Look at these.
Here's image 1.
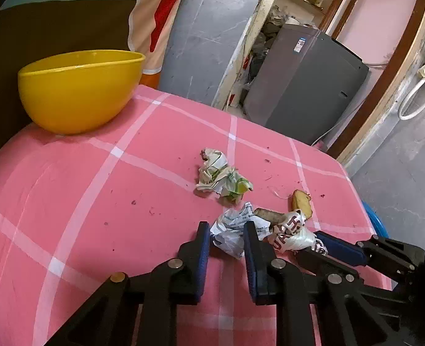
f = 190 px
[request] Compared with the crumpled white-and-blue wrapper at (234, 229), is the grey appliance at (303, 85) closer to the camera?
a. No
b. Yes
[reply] a
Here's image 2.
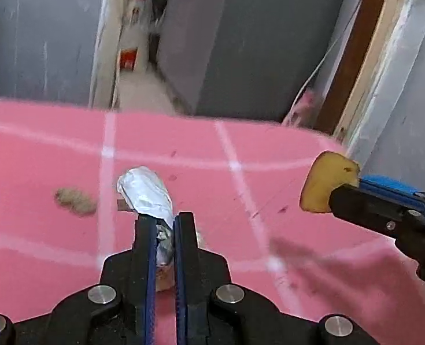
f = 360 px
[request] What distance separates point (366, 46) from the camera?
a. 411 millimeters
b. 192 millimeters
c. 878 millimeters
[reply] c
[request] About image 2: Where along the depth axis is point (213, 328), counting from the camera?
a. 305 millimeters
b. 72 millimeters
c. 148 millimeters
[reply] b
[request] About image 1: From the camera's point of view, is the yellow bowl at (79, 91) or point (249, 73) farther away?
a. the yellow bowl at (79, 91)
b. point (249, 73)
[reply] b
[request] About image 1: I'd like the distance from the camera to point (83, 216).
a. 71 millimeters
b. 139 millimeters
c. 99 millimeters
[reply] c
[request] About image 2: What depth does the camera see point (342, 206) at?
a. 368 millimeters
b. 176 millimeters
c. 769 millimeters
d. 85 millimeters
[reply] b
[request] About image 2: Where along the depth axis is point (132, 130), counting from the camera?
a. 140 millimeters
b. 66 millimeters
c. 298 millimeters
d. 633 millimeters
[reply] c
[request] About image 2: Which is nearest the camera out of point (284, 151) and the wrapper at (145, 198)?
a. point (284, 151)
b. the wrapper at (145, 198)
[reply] b
